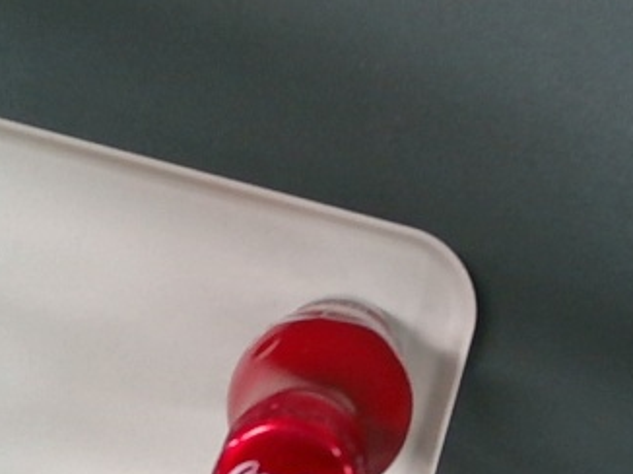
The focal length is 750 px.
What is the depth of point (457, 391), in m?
0.320
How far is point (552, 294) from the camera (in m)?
0.320
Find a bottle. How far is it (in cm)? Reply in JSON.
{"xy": [321, 397], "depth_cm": 19.3}
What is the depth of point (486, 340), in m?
0.321
